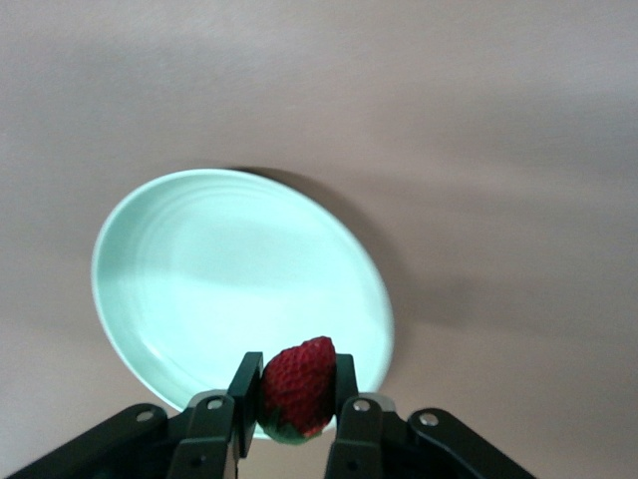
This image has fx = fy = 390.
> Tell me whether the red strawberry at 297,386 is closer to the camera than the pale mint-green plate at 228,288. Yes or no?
yes
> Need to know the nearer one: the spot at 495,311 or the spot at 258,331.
the spot at 495,311
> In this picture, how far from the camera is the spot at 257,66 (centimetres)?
20.7 cm
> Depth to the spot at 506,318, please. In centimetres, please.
23.3 cm
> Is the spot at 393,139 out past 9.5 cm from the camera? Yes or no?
yes
